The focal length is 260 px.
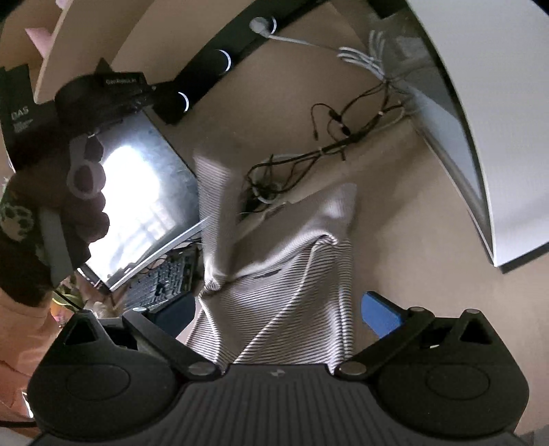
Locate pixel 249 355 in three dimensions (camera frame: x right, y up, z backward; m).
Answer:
(-0.031, -0.135, -0.254)

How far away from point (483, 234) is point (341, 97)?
39.4 centimetres

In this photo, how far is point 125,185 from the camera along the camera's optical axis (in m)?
0.484

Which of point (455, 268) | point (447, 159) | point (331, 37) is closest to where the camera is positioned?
point (455, 268)

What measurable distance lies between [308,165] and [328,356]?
1.377 feet

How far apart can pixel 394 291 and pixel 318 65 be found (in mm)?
430

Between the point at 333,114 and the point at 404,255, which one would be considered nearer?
the point at 404,255

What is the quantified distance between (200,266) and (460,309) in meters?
0.538

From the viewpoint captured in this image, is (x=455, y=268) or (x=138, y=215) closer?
(x=455, y=268)

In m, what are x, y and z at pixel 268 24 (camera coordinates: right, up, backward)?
(-0.018, 0.388, -0.362)

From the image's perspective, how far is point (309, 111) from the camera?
483mm

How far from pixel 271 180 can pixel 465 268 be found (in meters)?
0.457

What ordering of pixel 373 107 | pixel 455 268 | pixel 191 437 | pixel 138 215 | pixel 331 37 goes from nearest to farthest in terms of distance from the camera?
1. pixel 191 437
2. pixel 455 268
3. pixel 331 37
4. pixel 373 107
5. pixel 138 215

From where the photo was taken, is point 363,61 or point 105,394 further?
point 363,61

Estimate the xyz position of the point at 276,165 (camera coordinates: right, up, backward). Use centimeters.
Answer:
(-0.3, 14.8, -56.3)

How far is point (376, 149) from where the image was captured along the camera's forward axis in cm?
43.8

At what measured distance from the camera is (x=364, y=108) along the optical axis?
44.7 centimetres

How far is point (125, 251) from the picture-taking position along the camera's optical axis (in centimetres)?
64.4

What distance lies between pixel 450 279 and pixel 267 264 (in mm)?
255

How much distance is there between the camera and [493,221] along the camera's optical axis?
124 millimetres

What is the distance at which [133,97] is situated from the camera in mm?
163

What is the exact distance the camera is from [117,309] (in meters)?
0.900

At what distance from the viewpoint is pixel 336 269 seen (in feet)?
0.942
